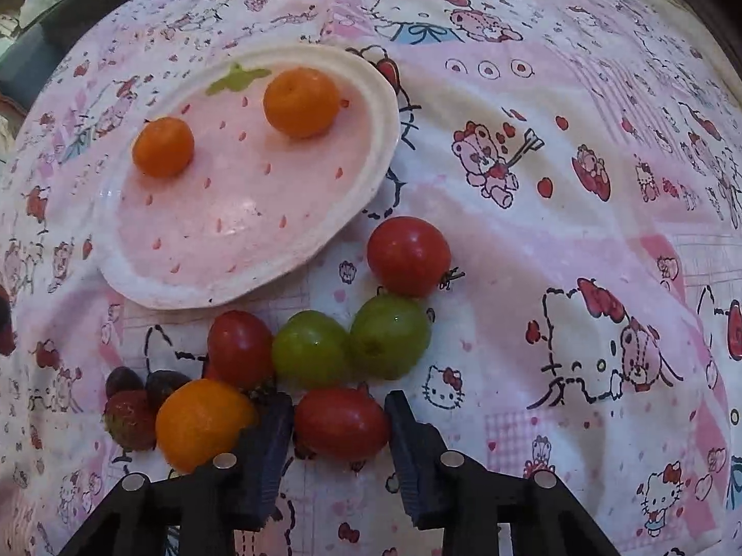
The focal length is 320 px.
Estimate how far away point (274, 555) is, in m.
0.100
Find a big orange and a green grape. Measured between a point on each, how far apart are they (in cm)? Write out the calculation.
Big orange: at (201, 420), depth ≈ 10.2 cm
Green grape: at (390, 330), depth ≈ 11.1 cm
Offset in the image plane ≈ 7.5 cm
Depth offset = 11.1 - 10.2 = 0.9 cm
Distance = sqrt(offset in the image plane^2 + depth offset^2) = sqrt(7.5^2 + 0.9^2) = 7.6 cm
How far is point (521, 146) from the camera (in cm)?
12.1
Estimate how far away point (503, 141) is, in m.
0.127
